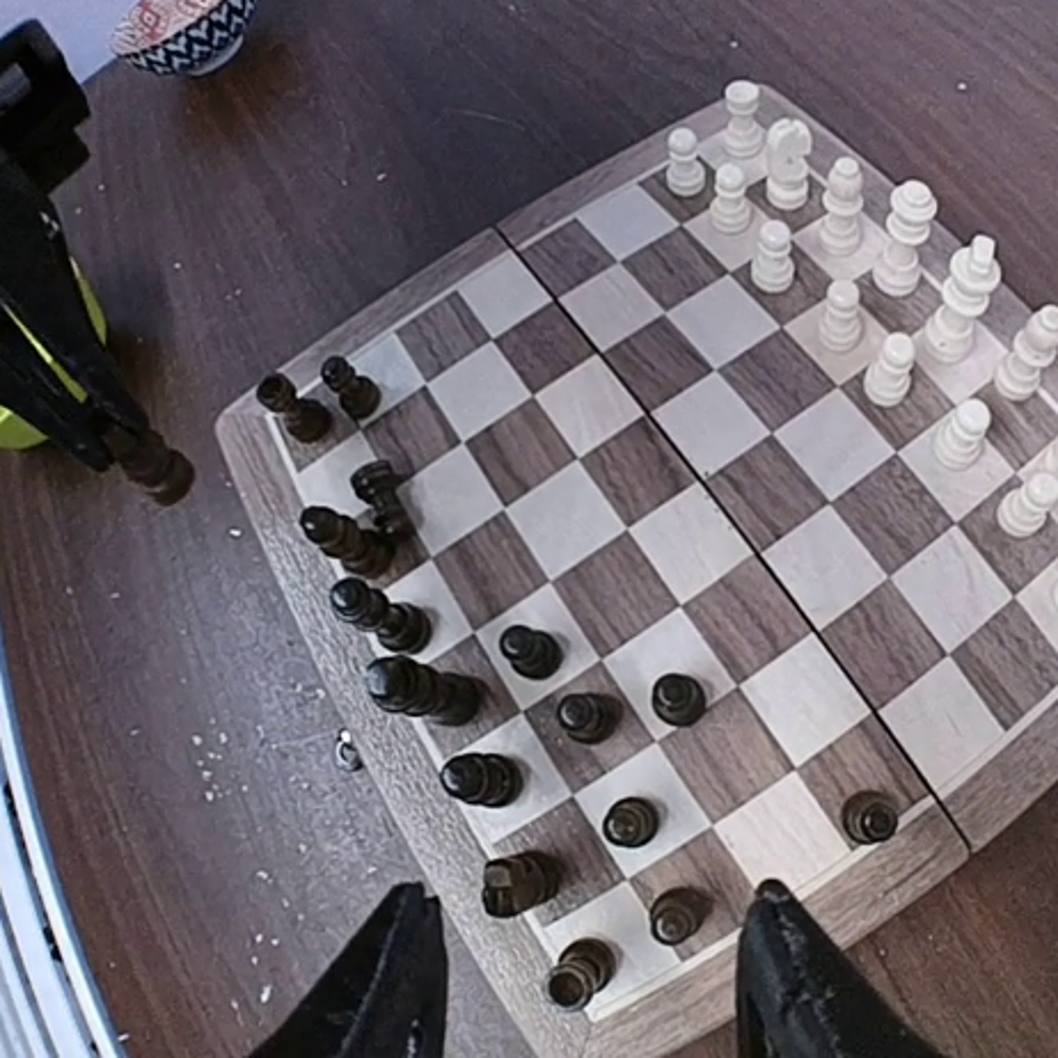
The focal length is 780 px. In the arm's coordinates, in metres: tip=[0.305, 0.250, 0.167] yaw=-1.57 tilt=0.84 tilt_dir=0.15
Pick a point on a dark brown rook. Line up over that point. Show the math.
Dark brown rook: pixel (587, 965)
Going straight down, the gripper lands at: (661, 865)
Offset right in the picture ≈ -0.020 m
Offset up in the picture ≈ -0.029 m
Picture right, in the arm's axes = (cos(yaw), sin(yaw)) = (cos(-1.57), sin(-1.57)) = (0.001, -1.000)
Picture up, in the arm's axes = (-sin(yaw), cos(yaw)) = (1.000, 0.001)
Move = offset right × picture right + offset up × picture up = -0.020 × (0.001, -1.000) + (-0.029) × (1.000, 0.001) = (-0.029, 0.020) m
Target = tip + move = (0.305, 0.250) + (-0.029, 0.020) = (0.276, 0.270) m
Length of the move = √((-0.029)² + 0.020²) = 0.035 m
Lined up already (within 0.02 m)? 0.035 ≥ 0.02, so no
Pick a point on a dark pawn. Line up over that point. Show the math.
Dark pawn: pixel (305, 417)
Going straight down, the gripper lands at: (661, 865)
Offset right in the picture ≈ -0.123 m
Offset up in the picture ≈ 0.154 m
Picture right, in the arm's axes = (cos(yaw), sin(yaw)) = (cos(-1.57), sin(-1.57)) = (0.001, -1.000)
Picture up, in the arm's axes = (-sin(yaw), cos(yaw)) = (1.000, 0.001)
Move = offset right × picture right + offset up × picture up = -0.123 × (0.001, -1.000) + 0.154 × (1.000, 0.001) = (0.154, 0.123) m
Target = tip + move = (0.305, 0.250) + (0.154, 0.123) = (0.459, 0.373) m
Length of the move = √(0.154² + 0.123²) = 0.197 m
Lined up already (within 0.02 m)? 0.197 ≥ 0.02, so no
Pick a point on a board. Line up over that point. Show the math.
Board: pixel (658, 479)
Going straight down, the gripper lands at: (661, 865)
Offset right in the picture ≈ 0.004 m
Offset up in the picture ≈ 0.121 m
Picture right, in the arm's axes = (cos(yaw), sin(yaw)) = (cos(-1.57), sin(-1.57)) = (0.001, -1.000)
Picture up, in the arm's axes = (-sin(yaw), cos(yaw)) = (1.000, 0.001)
Move = offset right × picture right + offset up × picture up = 0.004 × (0.001, -1.000) + 0.121 × (1.000, 0.001) = (0.121, -0.004) m
Target = tip + move = (0.305, 0.250) + (0.121, -0.004) = (0.426, 0.246) m
Length of the move = √(0.121² + (-0.004)²) = 0.121 m
Lined up already (within 0.02 m)? 0.121 ≥ 0.02, so no
